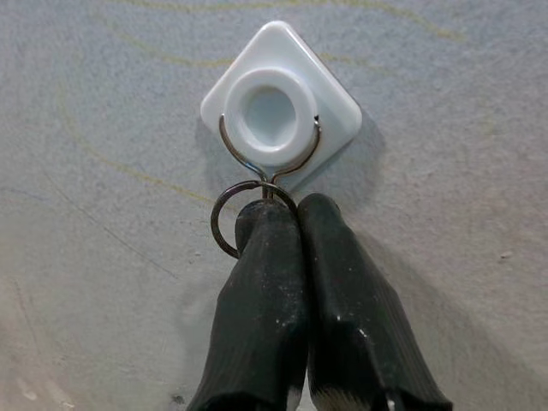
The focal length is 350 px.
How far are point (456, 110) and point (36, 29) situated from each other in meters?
0.153

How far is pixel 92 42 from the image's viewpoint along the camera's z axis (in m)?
0.124

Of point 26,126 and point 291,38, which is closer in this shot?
point 291,38

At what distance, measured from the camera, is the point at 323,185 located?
0.357ft

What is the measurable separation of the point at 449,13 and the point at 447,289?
0.079m

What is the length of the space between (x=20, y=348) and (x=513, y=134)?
294mm

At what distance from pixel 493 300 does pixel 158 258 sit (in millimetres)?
125

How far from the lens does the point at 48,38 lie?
0.432 feet

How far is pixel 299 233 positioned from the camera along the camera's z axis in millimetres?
97

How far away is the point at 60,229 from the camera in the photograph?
0.549 ft

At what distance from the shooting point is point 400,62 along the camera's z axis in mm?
90

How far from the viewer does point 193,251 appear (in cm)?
14.0

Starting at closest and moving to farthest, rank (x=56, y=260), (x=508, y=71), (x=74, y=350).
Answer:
(x=508, y=71) → (x=56, y=260) → (x=74, y=350)

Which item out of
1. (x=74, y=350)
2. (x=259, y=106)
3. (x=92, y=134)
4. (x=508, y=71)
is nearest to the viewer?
(x=508, y=71)

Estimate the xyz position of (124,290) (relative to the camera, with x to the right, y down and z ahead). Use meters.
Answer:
(-0.073, 0.043, 0.165)

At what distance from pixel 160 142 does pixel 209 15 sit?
0.047 metres

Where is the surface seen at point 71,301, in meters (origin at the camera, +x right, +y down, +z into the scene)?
(-0.110, 0.054, 0.185)

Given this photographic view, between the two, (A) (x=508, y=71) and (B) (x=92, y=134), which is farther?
(B) (x=92, y=134)

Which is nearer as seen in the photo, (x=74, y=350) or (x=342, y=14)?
(x=342, y=14)

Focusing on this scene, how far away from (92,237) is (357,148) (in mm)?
129

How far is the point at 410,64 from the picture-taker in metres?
0.089

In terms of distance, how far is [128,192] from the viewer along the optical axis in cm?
14.2

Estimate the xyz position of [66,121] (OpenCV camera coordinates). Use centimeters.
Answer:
(-8.7, -3.4, 14.2)
